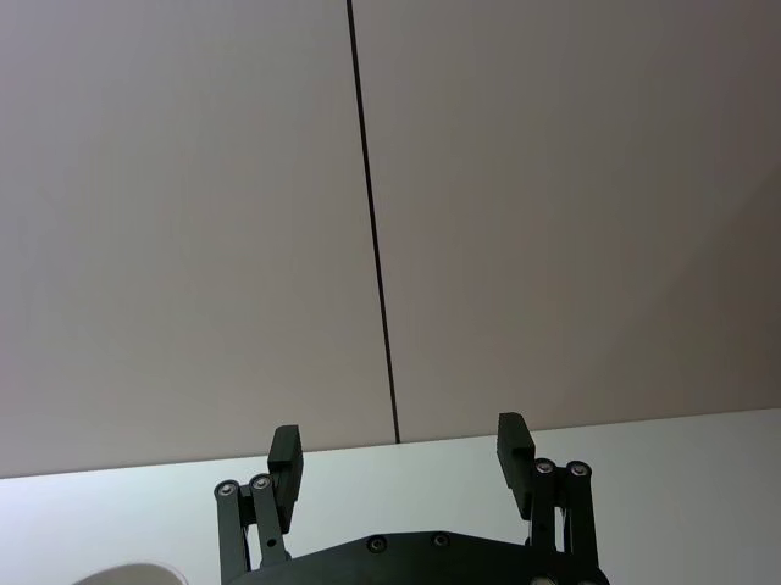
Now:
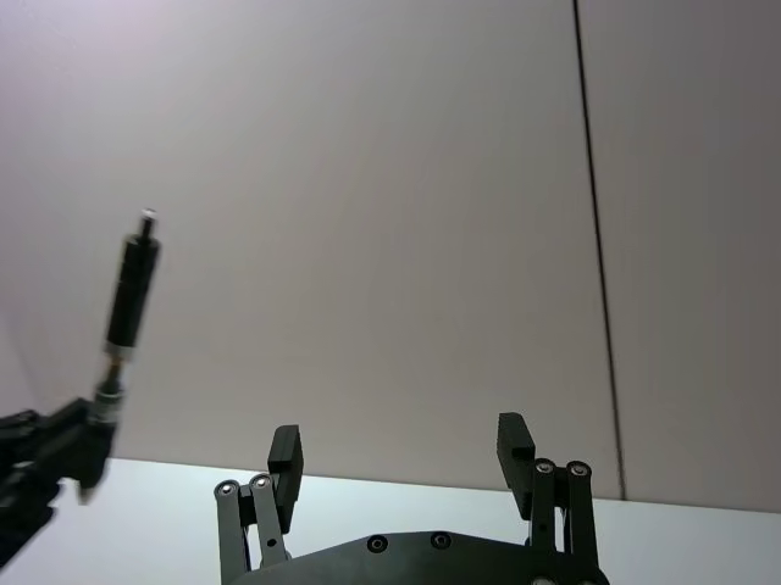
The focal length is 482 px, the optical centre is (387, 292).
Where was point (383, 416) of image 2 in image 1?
[141, 387]
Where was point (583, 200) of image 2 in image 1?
[358, 133]
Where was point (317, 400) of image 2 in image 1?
[49, 377]
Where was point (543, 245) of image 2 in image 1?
[318, 182]
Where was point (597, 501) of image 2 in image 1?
[377, 448]
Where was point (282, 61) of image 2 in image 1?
out of view
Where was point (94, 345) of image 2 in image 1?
out of view
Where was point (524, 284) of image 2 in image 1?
[298, 225]
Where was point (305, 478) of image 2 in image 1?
[38, 477]
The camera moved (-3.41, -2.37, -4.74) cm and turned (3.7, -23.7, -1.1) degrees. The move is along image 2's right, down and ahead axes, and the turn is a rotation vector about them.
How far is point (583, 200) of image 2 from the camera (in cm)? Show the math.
In image 1: (358, 133)
Lens distortion: small
Without the rotation = (358, 133) rotated by (-3.7, 23.7, 1.1) degrees = (566, 160)
Shift in y = 160 − 200 = -40 px
Pixels from centre = 160 − 292 = -132 px
Depth = (focal length × move down − pixels from centre × move ahead) ÷ shift = (482 × (-2.37) − (-132) × (-4.74)) ÷ (-40) = (-1142.34 − 625.68) ÷ (-40) = -1768.02 ÷ (-40) = 44.2 cm
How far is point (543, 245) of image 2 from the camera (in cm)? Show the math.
In image 1: (318, 182)
Lens distortion: small
Without the rotation = (318, 182) rotated by (-3.7, 23.7, 1.1) degrees = (523, 213)
Shift in y = 213 − 245 = -32 px
Pixels from centre = 213 − 292 = -79 px
Depth = (focal length × move down − pixels from centre × move ahead) ÷ shift = (482 × (-2.37) − (-79) × (-4.74)) ÷ (-32) = (-1142.34 − 374.46) ÷ (-32) = -1516.8 ÷ (-32) = 47.4 cm
